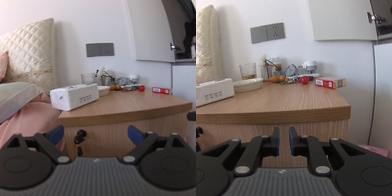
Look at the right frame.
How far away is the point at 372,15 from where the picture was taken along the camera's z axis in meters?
0.53

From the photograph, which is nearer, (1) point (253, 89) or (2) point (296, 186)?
(2) point (296, 186)

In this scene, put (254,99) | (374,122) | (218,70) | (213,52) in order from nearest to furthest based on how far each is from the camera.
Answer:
(254,99), (213,52), (218,70), (374,122)

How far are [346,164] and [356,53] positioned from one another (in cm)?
68.8

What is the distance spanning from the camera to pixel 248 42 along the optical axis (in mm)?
634

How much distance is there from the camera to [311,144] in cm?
8.7

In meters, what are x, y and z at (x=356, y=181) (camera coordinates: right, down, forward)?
(0.027, 0.035, 0.046)

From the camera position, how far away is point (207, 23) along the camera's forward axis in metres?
0.52

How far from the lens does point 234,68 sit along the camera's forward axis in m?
0.67

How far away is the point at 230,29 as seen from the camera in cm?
61.3

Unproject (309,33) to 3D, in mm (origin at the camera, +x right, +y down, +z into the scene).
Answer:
(78, -311, 613)

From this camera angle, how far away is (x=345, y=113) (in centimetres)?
22.8

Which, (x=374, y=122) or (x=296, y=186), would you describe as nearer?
(x=296, y=186)

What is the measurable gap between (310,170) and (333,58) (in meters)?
0.65

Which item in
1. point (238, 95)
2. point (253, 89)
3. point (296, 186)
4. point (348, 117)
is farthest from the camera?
point (253, 89)

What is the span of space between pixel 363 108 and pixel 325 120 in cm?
57.8

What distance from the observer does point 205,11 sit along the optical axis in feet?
1.63

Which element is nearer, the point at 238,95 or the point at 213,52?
the point at 238,95

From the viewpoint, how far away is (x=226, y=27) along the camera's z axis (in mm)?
609

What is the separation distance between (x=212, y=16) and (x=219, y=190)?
779mm

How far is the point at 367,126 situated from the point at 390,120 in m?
0.22

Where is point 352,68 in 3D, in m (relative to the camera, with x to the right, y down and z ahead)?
(0.302, -0.151, 0.648)

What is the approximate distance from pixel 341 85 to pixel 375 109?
1.540 ft
